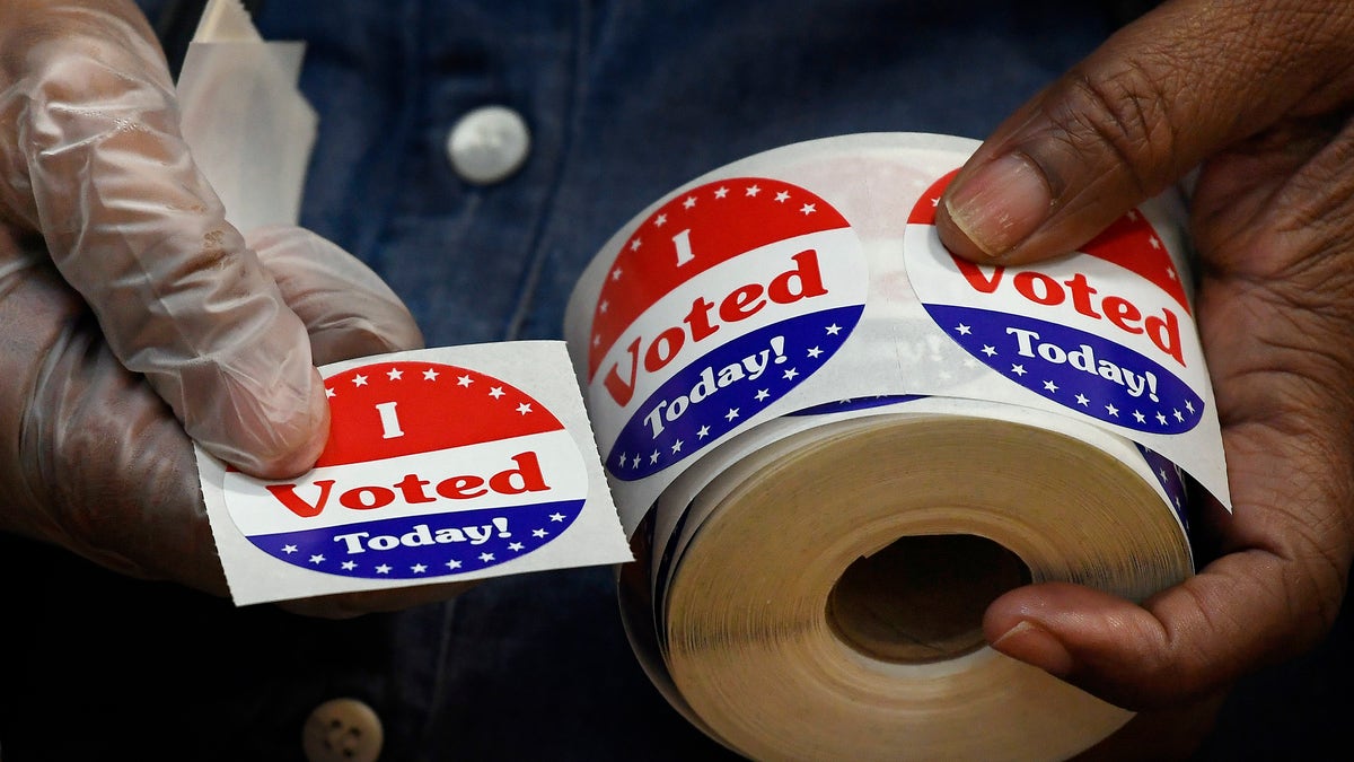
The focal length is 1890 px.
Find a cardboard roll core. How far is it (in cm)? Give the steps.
Location: (922, 597)
Endpoints: (828, 624), (1028, 567)
Apparent size = √((1028 − 828)² + (624 − 567)²) = 208 px
Physical size ≈ 3.1 cm
Depth = focal length × physical size ÷ apparent size = 1890 × 3.1 ÷ 208 = 28.2 cm
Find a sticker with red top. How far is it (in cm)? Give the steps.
Location: (419, 479)
Endpoints: (229, 511), (578, 452)
Apparent size = √((578 − 229)² + (511 − 452)²) = 354 px
Physical size ≈ 4.7 cm
Depth = focal length × physical size ÷ apparent size = 1890 × 4.7 ÷ 354 = 25.1 cm
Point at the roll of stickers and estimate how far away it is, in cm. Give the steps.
Location: (879, 447)
Endpoints: (570, 307), (1183, 578)
Apparent size = √((1183 − 570)² + (578 − 307)²) = 670 px
Physical size ≈ 9.1 cm
Depth = focal length × physical size ÷ apparent size = 1890 × 9.1 ÷ 670 = 25.7 cm
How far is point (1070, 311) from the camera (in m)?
0.25
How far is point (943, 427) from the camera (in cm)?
24.2
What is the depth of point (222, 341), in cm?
25.4
